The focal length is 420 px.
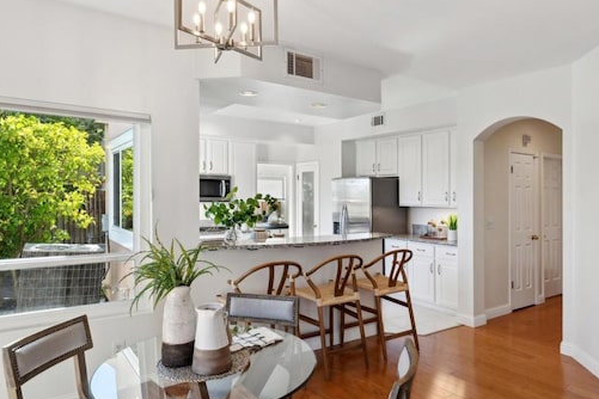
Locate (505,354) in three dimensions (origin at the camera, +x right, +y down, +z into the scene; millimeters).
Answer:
(1901, 1430, 3862)

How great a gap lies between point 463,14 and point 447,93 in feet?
7.79

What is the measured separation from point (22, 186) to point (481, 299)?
458 cm

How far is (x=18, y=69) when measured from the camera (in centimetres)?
262

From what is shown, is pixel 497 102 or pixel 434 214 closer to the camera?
pixel 497 102

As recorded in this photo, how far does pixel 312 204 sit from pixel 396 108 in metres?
2.37

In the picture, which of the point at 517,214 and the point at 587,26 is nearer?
the point at 587,26

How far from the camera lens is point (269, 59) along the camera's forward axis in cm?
334

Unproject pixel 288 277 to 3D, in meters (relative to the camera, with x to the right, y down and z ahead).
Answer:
(-0.09, 0.68, 3.62)

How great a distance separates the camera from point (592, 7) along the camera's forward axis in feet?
9.13

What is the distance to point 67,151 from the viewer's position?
292cm

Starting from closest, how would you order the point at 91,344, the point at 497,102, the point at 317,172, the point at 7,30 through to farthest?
the point at 91,344, the point at 7,30, the point at 497,102, the point at 317,172

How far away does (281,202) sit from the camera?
305 inches

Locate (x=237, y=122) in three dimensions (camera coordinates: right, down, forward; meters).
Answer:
(-0.98, -1.22, 6.63)

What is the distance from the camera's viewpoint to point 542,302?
18.6ft

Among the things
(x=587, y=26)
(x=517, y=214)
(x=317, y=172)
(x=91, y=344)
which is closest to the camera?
(x=91, y=344)

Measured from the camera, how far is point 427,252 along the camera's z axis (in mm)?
5493

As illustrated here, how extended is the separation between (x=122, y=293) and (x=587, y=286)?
3.84 meters

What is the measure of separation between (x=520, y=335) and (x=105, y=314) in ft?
13.2

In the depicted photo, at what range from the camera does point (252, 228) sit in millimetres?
3953

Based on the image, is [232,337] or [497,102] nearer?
[232,337]

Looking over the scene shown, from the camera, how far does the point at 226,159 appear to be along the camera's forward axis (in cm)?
661

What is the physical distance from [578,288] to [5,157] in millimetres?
4677
